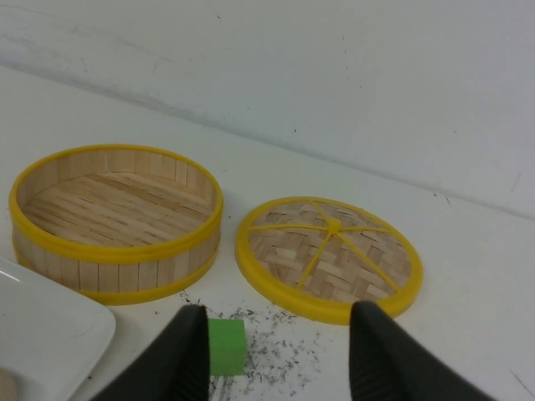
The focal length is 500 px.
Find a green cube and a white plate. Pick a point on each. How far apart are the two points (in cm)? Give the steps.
Green cube: pixel (226, 345), depth ≈ 43.1 cm
White plate: pixel (1, 311), depth ≈ 46.4 cm
Offset across the image ≈ 20.9 cm
Depth offset = 46.4 - 43.1 = 3.3 cm
Straight-line distance = sqrt(offset across the image^2 + depth offset^2) = sqrt(20.9^2 + 3.3^2) = 21.2 cm
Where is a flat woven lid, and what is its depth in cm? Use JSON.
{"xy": [330, 257], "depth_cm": 55.8}
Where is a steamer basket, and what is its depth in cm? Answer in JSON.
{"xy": [113, 223], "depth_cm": 56.5}
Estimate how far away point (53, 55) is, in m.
0.94
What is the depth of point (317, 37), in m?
0.74
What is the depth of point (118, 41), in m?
0.87
